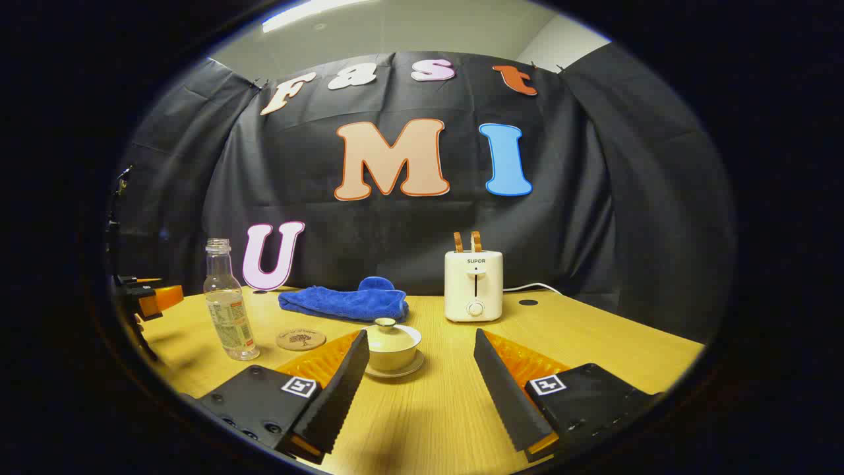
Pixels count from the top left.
| deeper of the lidded cream teacup and the white toaster | the white toaster |
| which farther the folded blue towel vs the round brown coaster | the folded blue towel |
| the white toaster width across | 129 millimetres |
| the round brown coaster at pixel (x=301, y=338) → the white toaster at pixel (x=473, y=285) length | 371 millimetres |
